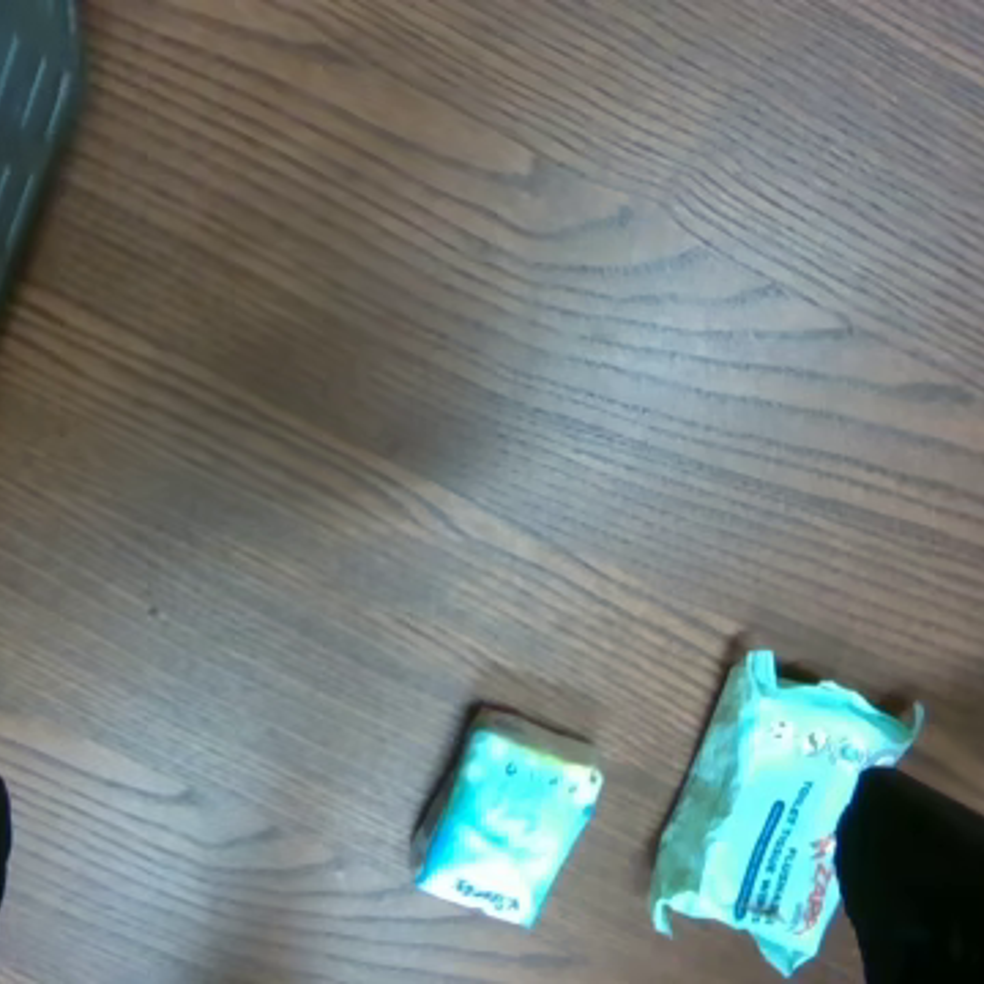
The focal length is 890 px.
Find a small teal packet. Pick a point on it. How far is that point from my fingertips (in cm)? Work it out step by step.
Where the fingertips would meet: pixel (405, 808), depth ≈ 9.5 cm
Small teal packet: pixel (802, 736), depth ≈ 33.5 cm
Ahead = object depth - fingertip depth = 33.5 - 9.5 = 24.0 cm
Right of the fingertips ≈ 14.8 cm
Down from the fingertips ≈ 5.8 cm
Total distance = √(ahead² + right² + down²) = √(24.0² + 14.8² + 5.8²) = 28.8 cm
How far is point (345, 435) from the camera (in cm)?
33.5
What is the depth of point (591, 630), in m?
0.35
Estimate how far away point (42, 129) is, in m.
0.26
